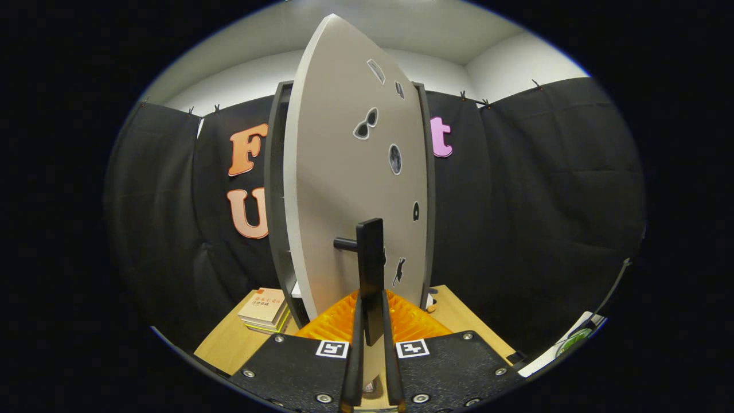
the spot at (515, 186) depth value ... 79 cm
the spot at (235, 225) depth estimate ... 77 cm
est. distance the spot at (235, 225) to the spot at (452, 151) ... 119 cm
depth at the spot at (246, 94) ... 70 cm
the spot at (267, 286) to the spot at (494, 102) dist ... 176 cm
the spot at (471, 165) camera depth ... 86 cm
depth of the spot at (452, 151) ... 84 cm
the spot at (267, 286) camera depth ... 83 cm
